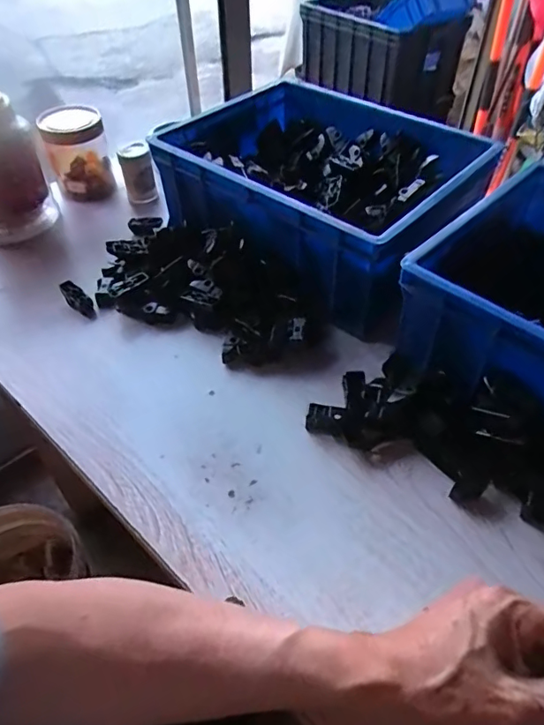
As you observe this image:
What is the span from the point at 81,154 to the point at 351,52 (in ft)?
6.052

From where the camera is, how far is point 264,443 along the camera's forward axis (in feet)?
1.542

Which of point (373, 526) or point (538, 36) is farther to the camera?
point (538, 36)

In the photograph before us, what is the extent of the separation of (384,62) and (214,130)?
1764 mm

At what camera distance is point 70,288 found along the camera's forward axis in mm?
589

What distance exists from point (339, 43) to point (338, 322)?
6.844ft

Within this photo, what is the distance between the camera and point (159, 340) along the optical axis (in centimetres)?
56.5

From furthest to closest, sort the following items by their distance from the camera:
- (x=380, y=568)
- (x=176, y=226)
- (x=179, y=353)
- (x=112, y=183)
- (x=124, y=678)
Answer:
(x=112, y=183) > (x=176, y=226) > (x=179, y=353) > (x=380, y=568) > (x=124, y=678)

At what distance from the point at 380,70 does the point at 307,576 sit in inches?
88.38

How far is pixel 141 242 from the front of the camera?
65.2 centimetres

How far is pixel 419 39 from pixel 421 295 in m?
2.019

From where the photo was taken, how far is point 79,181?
741mm

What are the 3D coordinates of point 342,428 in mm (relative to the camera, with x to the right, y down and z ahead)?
(65, 61, 468)

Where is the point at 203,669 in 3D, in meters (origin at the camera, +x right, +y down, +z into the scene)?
(-0.039, 0.178, 0.293)

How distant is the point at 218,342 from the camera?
0.541 meters

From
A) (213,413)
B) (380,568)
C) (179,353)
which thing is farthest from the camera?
(179,353)

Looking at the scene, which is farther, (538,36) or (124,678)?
(538,36)

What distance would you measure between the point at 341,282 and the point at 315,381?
107 mm

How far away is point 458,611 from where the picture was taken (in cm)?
30.0

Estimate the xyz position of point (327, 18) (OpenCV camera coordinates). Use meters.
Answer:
(0.229, -1.429, 2.114)

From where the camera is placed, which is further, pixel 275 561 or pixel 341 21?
pixel 341 21

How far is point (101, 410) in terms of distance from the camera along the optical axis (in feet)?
1.632

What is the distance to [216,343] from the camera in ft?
1.775
